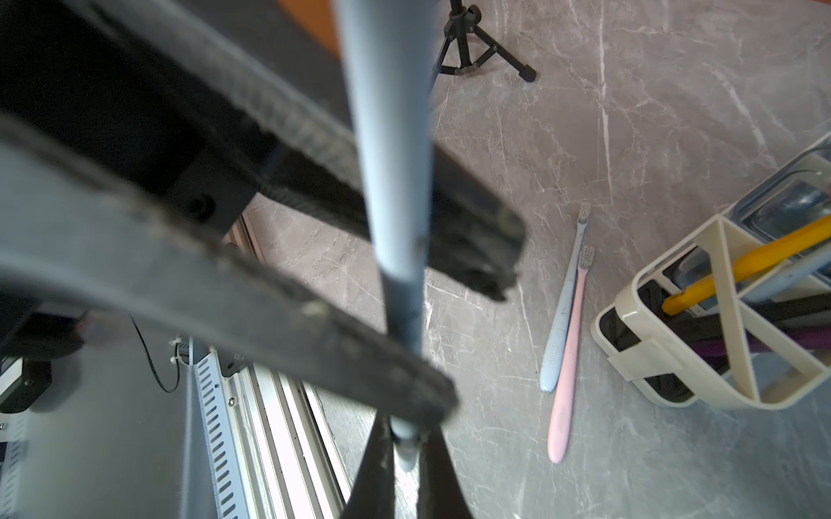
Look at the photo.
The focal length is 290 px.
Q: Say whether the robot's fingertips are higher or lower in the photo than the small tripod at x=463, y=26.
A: lower
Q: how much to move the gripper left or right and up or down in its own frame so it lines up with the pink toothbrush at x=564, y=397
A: 13.6 cm right and 13.0 cm down
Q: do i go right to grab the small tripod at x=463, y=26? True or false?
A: true
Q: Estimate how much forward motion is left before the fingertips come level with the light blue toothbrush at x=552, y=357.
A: 13.8 cm
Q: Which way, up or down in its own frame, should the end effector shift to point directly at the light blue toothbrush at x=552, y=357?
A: down
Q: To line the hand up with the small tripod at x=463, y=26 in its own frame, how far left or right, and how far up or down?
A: 7.2 cm right and 16.7 cm up
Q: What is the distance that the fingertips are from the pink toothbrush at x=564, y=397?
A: 22.0 cm
